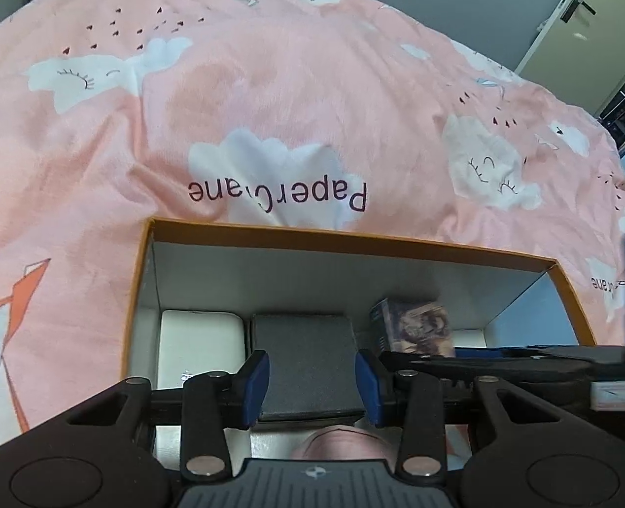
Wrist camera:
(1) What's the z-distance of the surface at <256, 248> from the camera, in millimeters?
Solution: Approximately 197 millimeters.
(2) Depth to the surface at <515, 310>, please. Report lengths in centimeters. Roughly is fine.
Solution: Approximately 30 centimeters.
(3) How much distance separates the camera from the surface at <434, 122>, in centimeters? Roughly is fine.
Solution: Approximately 40 centimeters.
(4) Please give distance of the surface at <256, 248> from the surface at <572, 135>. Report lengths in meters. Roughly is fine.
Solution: Approximately 1.03 meters.
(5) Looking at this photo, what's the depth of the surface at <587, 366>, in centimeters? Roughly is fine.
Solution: Approximately 12 centimeters.
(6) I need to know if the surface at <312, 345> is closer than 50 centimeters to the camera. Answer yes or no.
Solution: Yes.
